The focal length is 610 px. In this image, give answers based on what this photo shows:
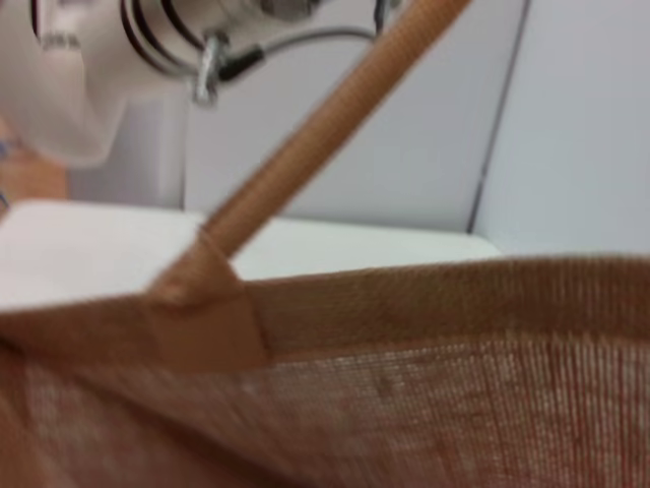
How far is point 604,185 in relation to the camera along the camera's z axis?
1.982ft

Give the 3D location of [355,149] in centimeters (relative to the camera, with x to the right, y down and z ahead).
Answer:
(3.1, -12.3, 79.0)

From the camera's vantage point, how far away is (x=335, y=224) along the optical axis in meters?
0.809

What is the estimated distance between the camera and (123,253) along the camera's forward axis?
62.8 cm

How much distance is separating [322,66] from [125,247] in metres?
0.314

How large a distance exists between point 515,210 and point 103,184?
21.38 inches

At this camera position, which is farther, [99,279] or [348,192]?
[348,192]

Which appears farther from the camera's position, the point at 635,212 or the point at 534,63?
the point at 534,63

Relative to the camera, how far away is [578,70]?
25.99 inches

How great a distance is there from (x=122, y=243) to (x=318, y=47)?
32.1 centimetres

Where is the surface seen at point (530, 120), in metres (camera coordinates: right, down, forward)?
(0.240, -0.151, 0.746)

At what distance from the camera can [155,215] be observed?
73.3 centimetres

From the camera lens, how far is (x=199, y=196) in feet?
2.544

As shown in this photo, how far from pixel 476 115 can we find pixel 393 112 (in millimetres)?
114

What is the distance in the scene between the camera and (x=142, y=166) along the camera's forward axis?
0.783 metres

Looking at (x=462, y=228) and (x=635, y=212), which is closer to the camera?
(x=635, y=212)

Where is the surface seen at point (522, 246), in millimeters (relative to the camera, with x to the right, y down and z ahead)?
(230, 1, 743)

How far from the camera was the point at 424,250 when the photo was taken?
0.761m

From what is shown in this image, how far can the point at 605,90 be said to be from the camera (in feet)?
2.016

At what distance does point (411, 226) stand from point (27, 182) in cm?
229.4

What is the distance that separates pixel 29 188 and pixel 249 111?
7.147ft
